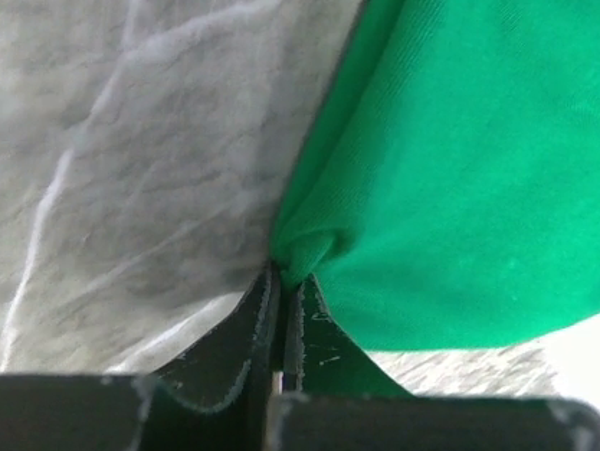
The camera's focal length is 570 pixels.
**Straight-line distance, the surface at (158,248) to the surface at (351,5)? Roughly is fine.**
~67 millimetres

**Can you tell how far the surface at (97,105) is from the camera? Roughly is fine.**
~101 millimetres

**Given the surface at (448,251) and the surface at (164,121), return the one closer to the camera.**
The surface at (164,121)

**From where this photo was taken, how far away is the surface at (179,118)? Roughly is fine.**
~110 millimetres

